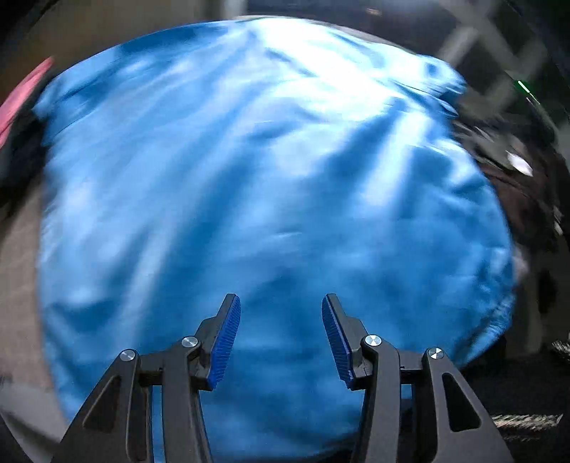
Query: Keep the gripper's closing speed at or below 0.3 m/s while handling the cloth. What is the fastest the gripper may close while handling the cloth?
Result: The gripper may close at no more than 0.3 m/s.
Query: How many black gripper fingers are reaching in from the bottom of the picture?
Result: Two groups, one per side
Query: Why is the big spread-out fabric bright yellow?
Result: The big spread-out fabric is actually blue, not yellow.
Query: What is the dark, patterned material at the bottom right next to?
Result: It is next to the blue fabric, just to the right of its lower edge.
Query: Give the 3D distance separating point x=116, y=282 and point x=248, y=315. No need to be exact.
Result: approx. 0.11 metres
